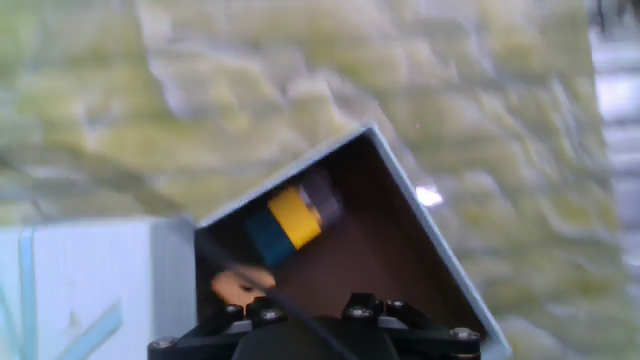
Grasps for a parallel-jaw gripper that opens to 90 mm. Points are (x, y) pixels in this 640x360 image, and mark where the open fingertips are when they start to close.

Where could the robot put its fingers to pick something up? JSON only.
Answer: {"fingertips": [[254, 171], [308, 260]]}

